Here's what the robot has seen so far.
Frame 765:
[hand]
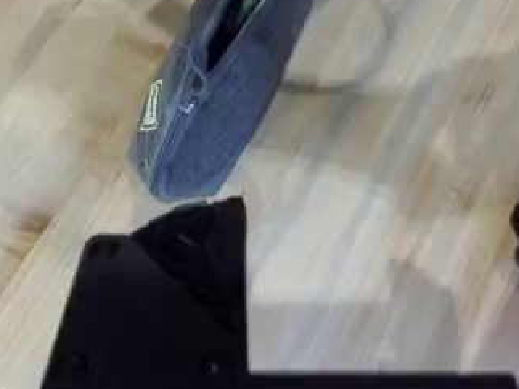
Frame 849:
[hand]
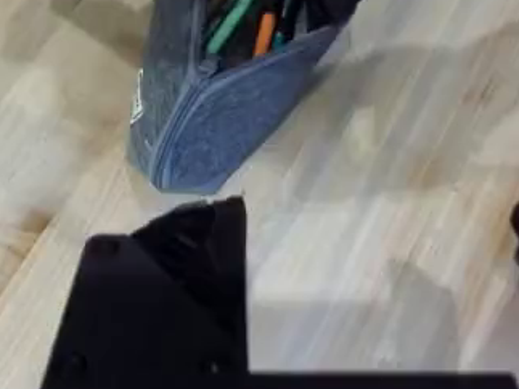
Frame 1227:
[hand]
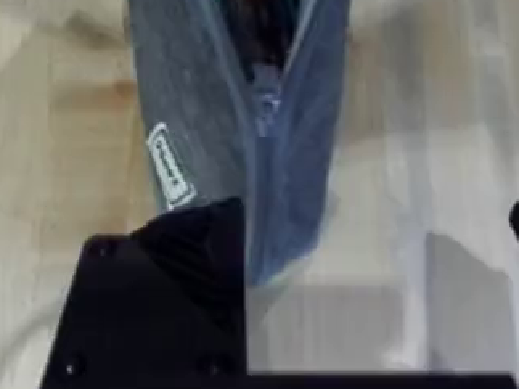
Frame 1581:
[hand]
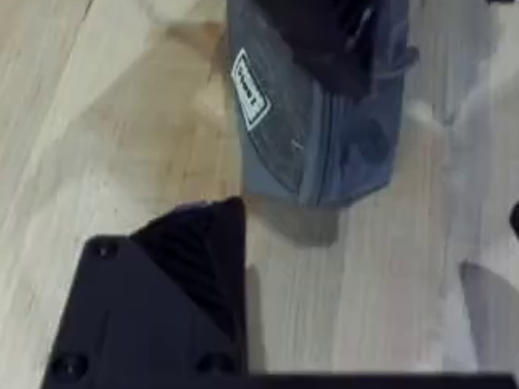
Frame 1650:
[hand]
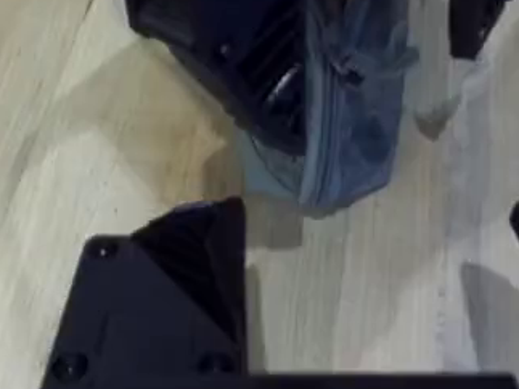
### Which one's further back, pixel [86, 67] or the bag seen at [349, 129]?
Pixel [86, 67], it's more distant.

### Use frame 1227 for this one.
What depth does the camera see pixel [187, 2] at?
Close to 23.3 centimetres.

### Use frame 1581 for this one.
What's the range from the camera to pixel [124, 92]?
About 34.3 centimetres.

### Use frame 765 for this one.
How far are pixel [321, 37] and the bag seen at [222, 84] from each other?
Around 14.7 centimetres.

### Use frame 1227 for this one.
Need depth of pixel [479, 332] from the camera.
About 29.3 centimetres.

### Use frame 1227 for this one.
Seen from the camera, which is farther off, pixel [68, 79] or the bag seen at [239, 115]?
Pixel [68, 79], it's more distant.

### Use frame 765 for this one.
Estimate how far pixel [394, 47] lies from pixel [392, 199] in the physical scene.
roughly 13.2 centimetres

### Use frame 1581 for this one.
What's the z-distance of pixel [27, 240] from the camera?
It's about 30.9 centimetres away.

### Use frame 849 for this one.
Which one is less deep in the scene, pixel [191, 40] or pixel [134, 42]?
The closer one is pixel [191, 40].

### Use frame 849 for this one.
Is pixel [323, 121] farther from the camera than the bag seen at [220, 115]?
Yep.

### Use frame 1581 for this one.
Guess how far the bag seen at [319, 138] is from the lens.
Roughly 24.9 centimetres from the viewpoint.

